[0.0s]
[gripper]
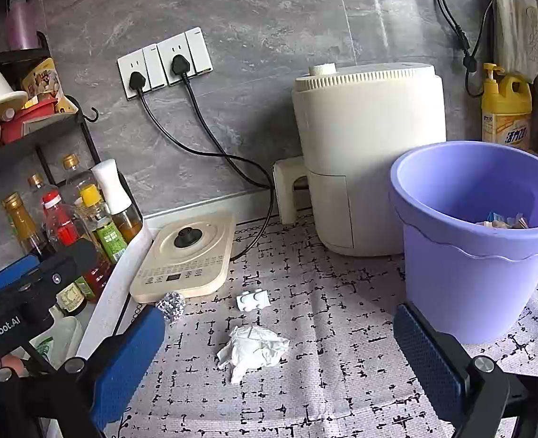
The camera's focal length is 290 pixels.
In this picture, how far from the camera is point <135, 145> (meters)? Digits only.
0.538
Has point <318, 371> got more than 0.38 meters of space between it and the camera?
no
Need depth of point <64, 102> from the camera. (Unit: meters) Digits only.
0.441
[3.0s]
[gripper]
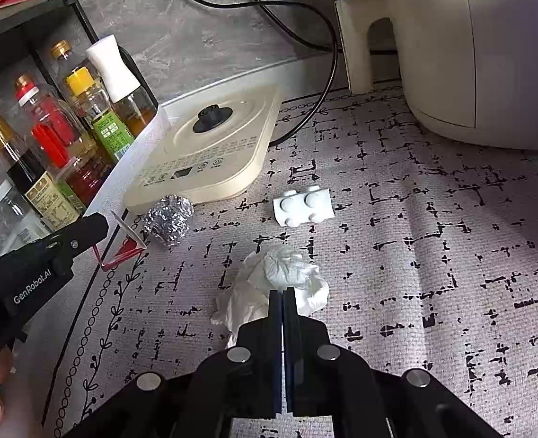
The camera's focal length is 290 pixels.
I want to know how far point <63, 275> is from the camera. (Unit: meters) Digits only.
0.099
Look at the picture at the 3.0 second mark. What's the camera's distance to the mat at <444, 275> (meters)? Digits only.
0.146
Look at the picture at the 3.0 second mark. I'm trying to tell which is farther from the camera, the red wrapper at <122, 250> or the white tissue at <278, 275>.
red wrapper
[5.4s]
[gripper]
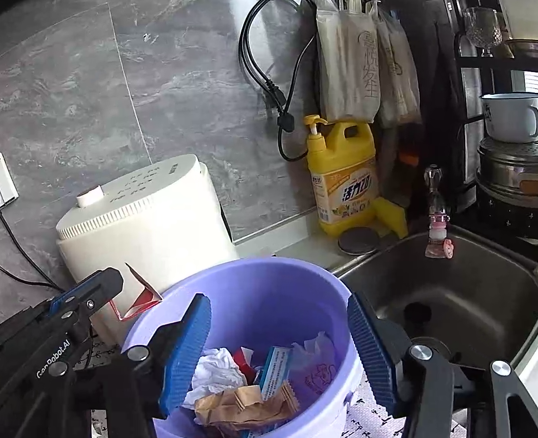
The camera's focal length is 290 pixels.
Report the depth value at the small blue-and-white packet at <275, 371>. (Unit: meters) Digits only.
0.228
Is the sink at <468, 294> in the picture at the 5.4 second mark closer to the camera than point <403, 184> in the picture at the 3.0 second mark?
no
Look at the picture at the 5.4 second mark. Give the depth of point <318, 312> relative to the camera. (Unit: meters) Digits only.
0.261
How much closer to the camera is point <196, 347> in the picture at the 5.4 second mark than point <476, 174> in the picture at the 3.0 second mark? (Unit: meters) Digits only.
0.089
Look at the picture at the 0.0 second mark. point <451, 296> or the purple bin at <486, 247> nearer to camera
purple bin at <486, 247>
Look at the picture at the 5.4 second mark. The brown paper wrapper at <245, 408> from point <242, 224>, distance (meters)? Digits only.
0.405
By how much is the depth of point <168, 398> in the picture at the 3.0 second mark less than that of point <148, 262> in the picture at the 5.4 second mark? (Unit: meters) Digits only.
0.211
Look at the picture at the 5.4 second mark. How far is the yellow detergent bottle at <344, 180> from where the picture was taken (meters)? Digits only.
0.529
